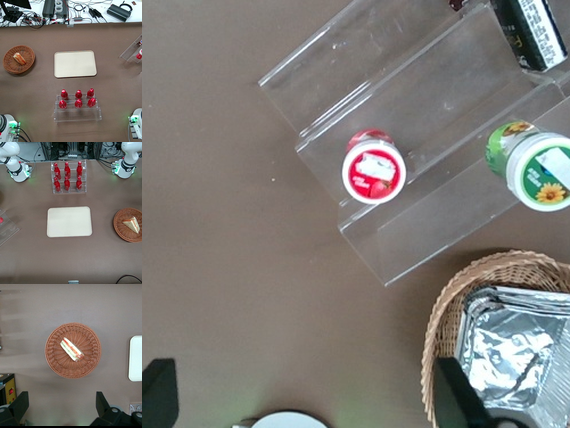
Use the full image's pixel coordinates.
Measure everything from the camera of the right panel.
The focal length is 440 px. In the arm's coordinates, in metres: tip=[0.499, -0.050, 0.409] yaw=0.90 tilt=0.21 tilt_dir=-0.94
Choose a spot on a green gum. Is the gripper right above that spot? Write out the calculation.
Green gum: pixel (537, 170)
Spot straight below the gripper: (339, 181)
Error right in the image ~ 0.144 m
Error up in the image ~ 0.024 m
Image right, in the arm's axes = (cos(yaw), sin(yaw)) = (cos(0.90), sin(0.90)) = (0.622, 0.783)
Image up, in the arm's axes = (-sin(yaw), cos(yaw)) = (-0.783, 0.622)
Move = error right * image right + error up * image up = 0.144 * (0.622, 0.783) + 0.024 * (-0.783, 0.622) = (0.071, 0.128) m
Target = tip + move = (0.499, -0.050) + (0.071, 0.128) = (0.570, 0.078) m
Distance to move = sqrt(0.071**2 + 0.128**2) = 0.146 m
Lined up (within 0.02 m)? 0.146 >= 0.02, so no
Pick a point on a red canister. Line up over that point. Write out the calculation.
Red canister: pixel (373, 166)
Spot straight below the gripper: (339, 181)
Error right in the image ~ 0.030 m
Error up in the image ~ 0.011 m
Image right, in the arm's axes = (cos(yaw), sin(yaw)) = (cos(0.90), sin(0.90)) = (0.622, 0.783)
Image up, in the arm's axes = (-sin(yaw), cos(yaw)) = (-0.783, 0.622)
Move = error right * image right + error up * image up = 0.030 * (0.622, 0.783) + 0.011 * (-0.783, 0.622) = (0.010, 0.030) m
Target = tip + move = (0.499, -0.050) + (0.010, 0.030) = (0.509, -0.020) m
Distance to move = sqrt(0.010**2 + 0.030**2) = 0.032 m
Already lined up (within 0.02 m)? 0.032 >= 0.02, so no
